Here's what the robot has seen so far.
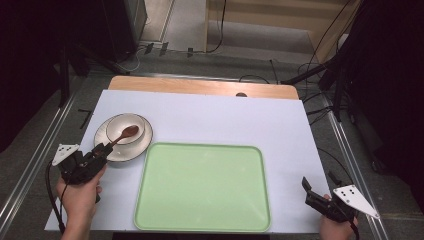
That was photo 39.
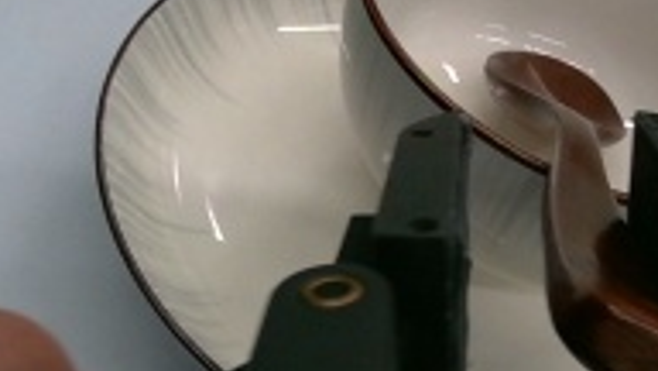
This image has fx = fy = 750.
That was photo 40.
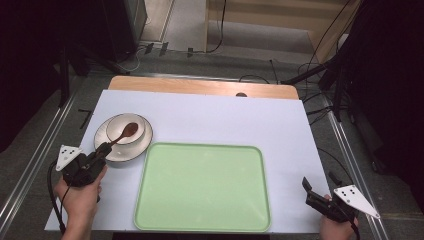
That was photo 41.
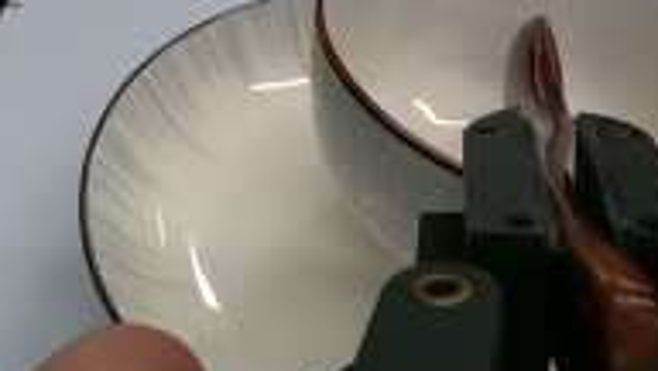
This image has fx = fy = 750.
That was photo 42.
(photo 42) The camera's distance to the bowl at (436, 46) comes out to 21.8cm.
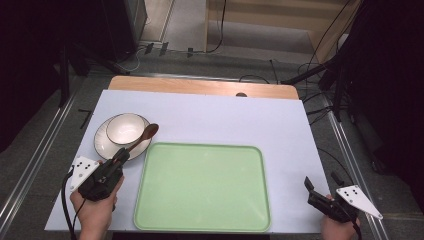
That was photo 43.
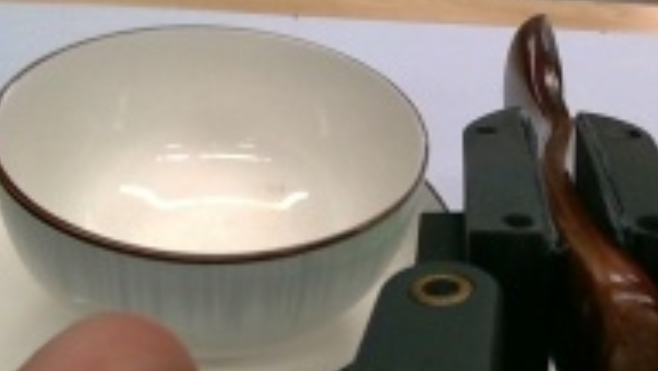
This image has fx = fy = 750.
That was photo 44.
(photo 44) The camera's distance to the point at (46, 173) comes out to 22.6cm.
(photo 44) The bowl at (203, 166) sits 26.2cm from the camera.
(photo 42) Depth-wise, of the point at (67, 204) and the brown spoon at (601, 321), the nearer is the brown spoon at (601, 321).
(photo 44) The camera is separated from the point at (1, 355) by 23.2cm.
